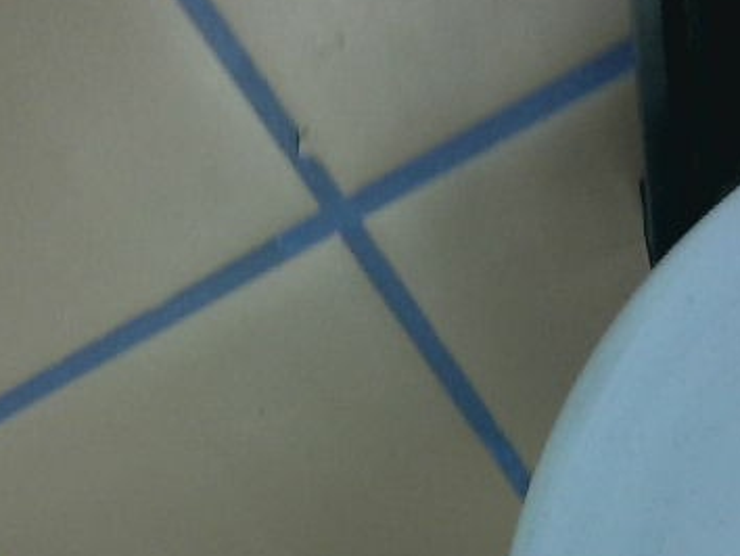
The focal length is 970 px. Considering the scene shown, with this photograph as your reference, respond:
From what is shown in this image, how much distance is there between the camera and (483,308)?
0.338 metres

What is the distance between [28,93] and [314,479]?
174 millimetres

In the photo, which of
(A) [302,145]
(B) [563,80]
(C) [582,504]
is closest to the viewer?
(C) [582,504]

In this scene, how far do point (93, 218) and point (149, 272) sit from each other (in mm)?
27

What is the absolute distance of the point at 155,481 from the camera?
1.297 ft

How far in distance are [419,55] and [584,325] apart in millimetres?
107

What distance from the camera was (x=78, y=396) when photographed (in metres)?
0.387

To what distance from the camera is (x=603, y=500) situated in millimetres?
176

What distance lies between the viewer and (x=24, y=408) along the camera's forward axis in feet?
1.293

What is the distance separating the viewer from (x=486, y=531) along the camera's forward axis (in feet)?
1.231

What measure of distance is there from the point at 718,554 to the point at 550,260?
0.501 ft

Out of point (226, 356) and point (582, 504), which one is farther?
point (226, 356)

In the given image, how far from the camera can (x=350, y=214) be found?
1.100 ft

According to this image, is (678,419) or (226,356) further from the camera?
(226,356)

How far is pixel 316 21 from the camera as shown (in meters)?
0.314

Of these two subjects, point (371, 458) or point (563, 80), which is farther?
point (371, 458)

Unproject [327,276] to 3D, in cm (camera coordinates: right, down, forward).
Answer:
(-1.5, 0.0, 34.6)

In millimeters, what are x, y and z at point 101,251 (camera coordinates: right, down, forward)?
(-97, -9, 360)

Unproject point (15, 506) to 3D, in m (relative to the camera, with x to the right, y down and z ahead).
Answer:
(-0.150, 0.097, 0.414)

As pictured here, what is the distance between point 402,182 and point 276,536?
0.161 metres

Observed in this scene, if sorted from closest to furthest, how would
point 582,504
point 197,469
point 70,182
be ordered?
point 582,504, point 70,182, point 197,469

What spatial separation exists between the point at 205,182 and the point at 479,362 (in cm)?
11.5

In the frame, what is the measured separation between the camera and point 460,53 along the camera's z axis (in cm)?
30.8
